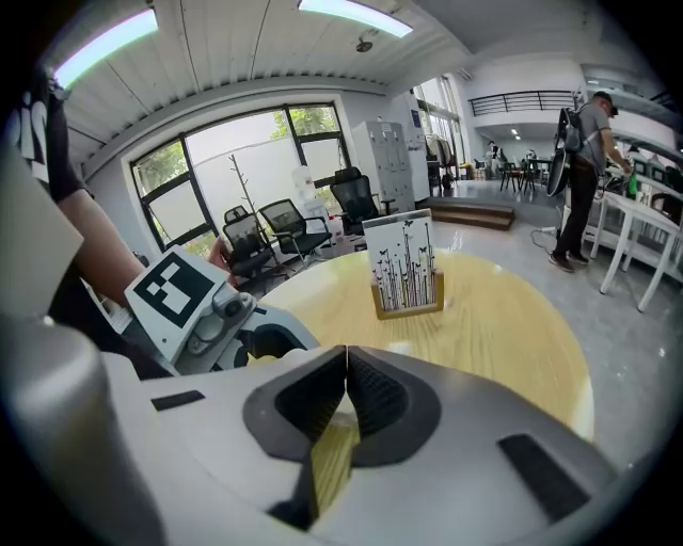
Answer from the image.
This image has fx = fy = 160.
Of pixel (400, 337) and pixel (421, 180), the camera is farther from pixel (421, 180).
distance from pixel (449, 182) to pixel (289, 193) is roughly 13 feet
Pixel (327, 322) sits 1 foot from the camera.
The camera is separated from pixel (450, 158) by 11 feet.
Of pixel (381, 290) and pixel (449, 182), the shallower in depth is pixel (381, 290).
Pixel (289, 193) sits 8 feet from the camera.
